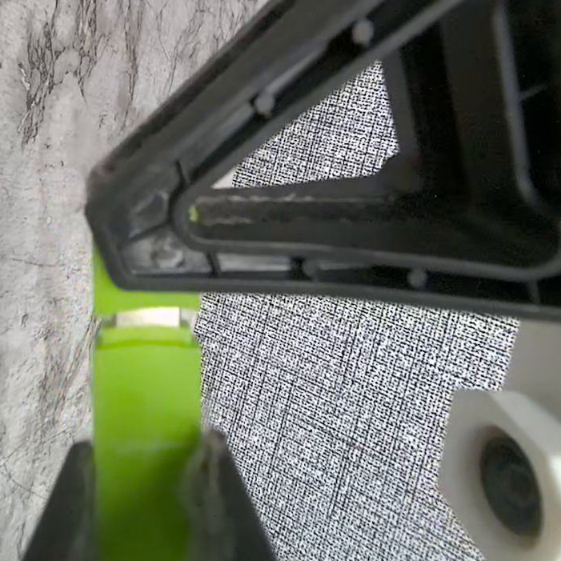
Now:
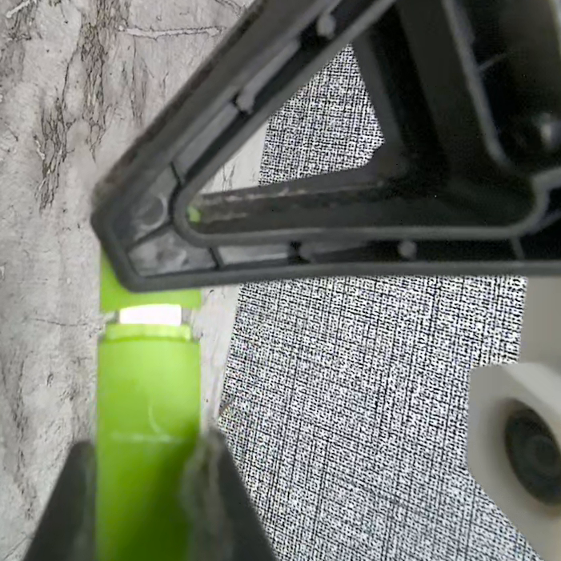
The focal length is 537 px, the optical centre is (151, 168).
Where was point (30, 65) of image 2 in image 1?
out of view
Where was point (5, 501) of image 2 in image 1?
out of view
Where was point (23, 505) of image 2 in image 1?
out of view
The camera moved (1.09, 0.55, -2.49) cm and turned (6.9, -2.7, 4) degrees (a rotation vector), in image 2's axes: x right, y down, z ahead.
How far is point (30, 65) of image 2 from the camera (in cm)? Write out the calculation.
Same point in image 1: out of view, so can't triangulate
Estimated depth ~ 33.5 cm
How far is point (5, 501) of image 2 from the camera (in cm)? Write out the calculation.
Same point in image 1: out of view, so can't triangulate
Estimated depth ~ 35.5 cm
